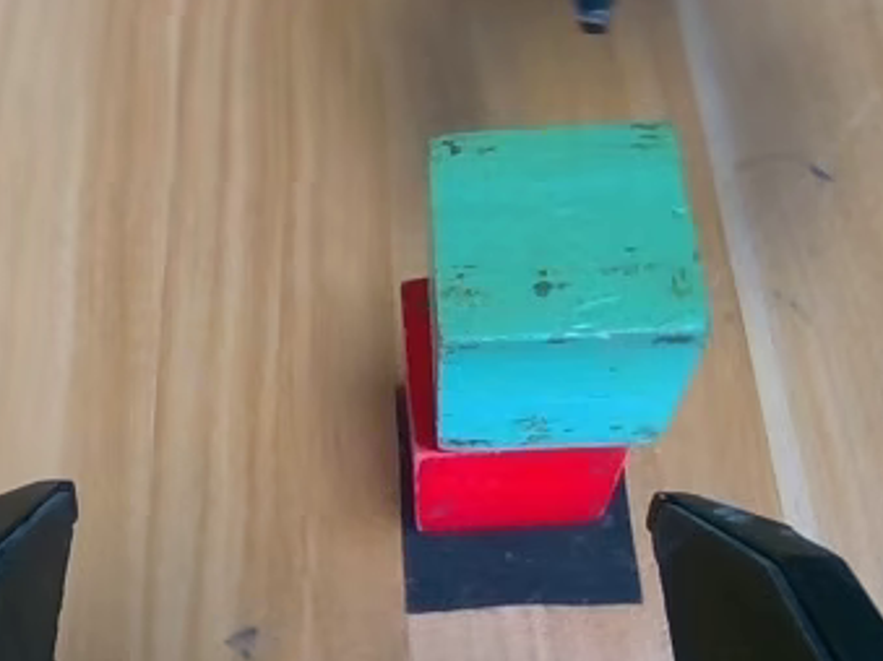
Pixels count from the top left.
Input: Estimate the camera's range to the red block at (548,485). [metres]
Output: 0.211 m
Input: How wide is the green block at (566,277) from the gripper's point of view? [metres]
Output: 0.042 m
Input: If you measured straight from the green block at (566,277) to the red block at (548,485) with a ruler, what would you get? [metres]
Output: 0.057 m
